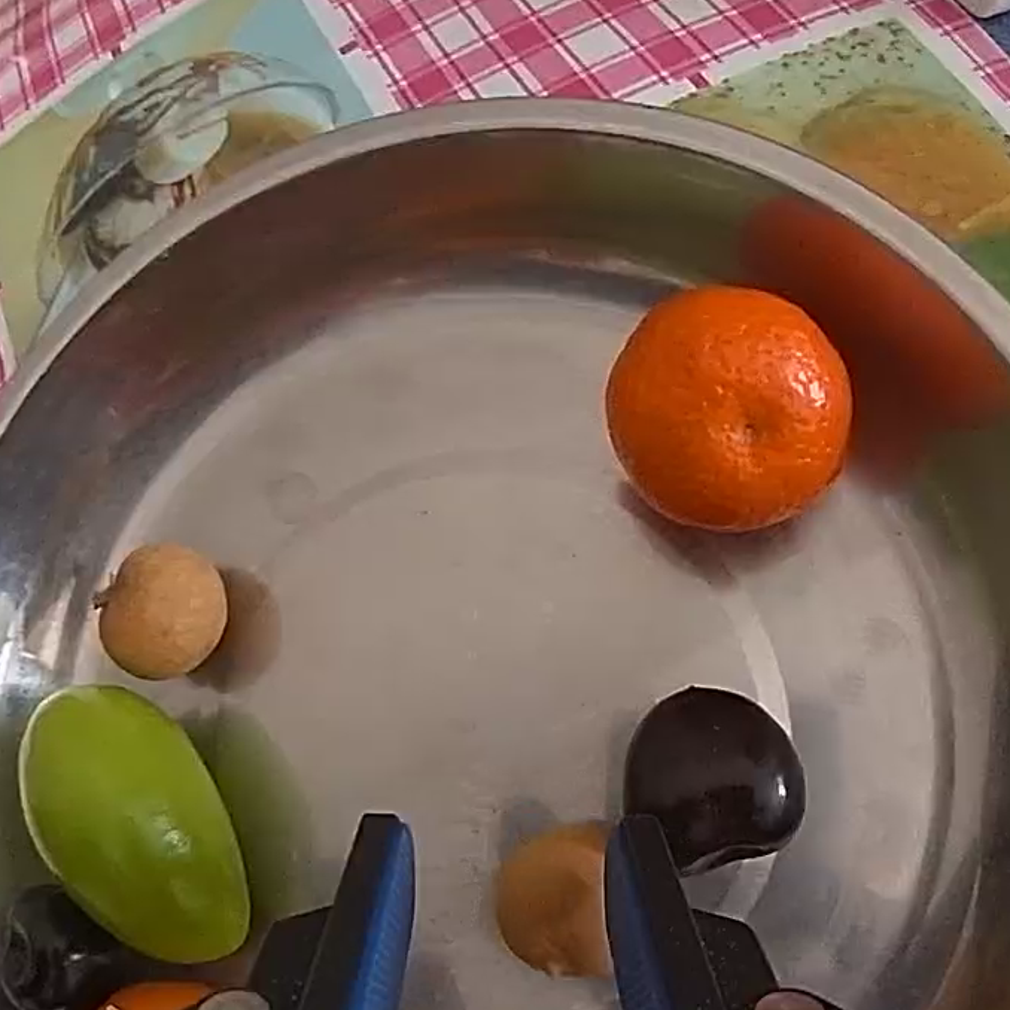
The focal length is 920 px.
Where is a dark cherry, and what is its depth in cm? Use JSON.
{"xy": [709, 763], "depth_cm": 13.3}
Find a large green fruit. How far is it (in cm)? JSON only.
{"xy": [122, 803], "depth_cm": 14.8}
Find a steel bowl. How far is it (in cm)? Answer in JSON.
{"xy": [337, 380], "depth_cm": 18.5}
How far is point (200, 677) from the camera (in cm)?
18.2
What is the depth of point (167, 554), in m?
0.167
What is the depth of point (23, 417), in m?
0.169
